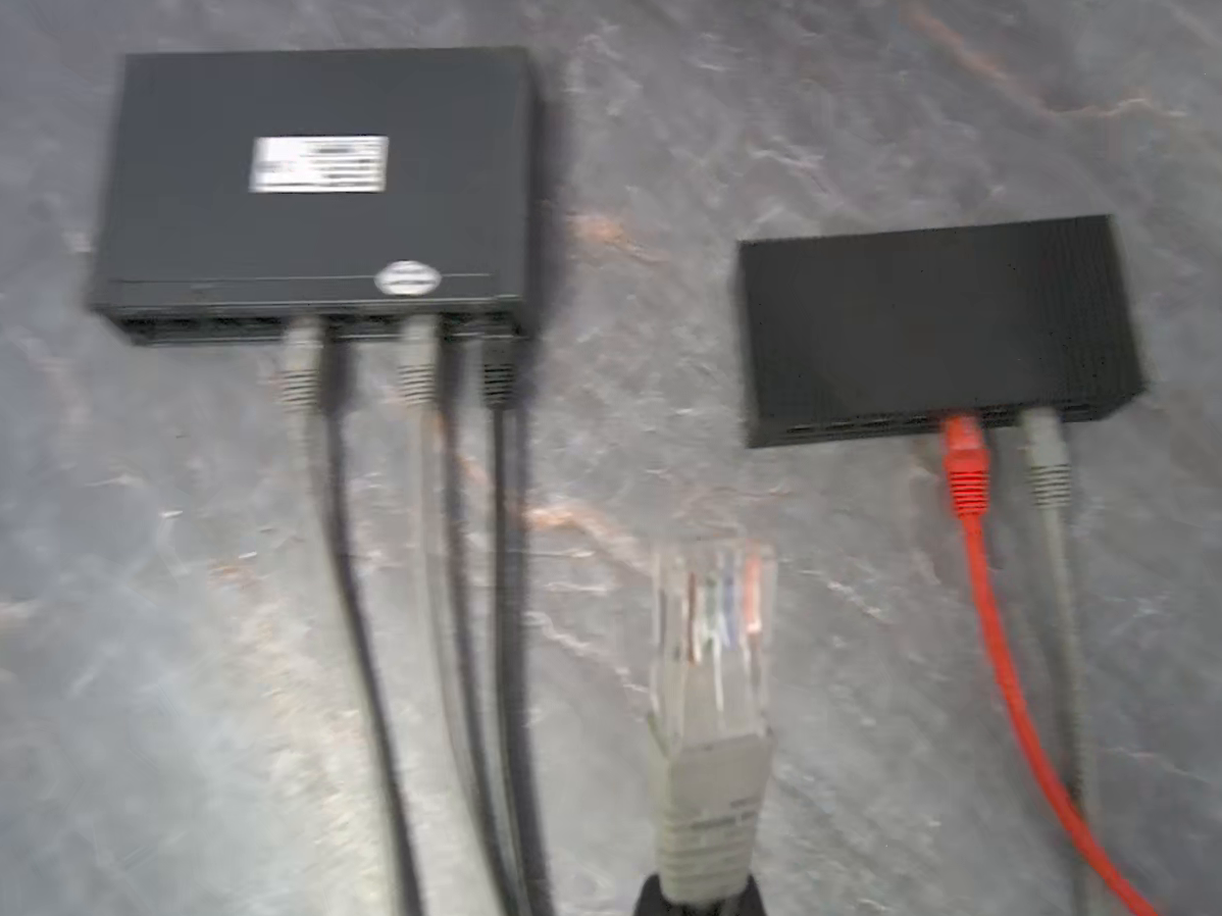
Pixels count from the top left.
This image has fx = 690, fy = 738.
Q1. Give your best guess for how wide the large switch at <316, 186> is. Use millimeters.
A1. 102 millimeters wide.

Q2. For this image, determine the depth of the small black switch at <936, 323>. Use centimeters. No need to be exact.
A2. 25 centimeters, roughly.

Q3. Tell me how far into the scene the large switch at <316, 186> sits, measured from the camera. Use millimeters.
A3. 256 millimeters or so.

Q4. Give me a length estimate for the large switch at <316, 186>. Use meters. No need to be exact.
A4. 0.16 meters end to end.

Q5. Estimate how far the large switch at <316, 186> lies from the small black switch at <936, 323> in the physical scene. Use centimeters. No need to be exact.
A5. About 23 centimeters, straight-line.

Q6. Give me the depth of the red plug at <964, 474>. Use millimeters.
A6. I'd say 246 millimeters.

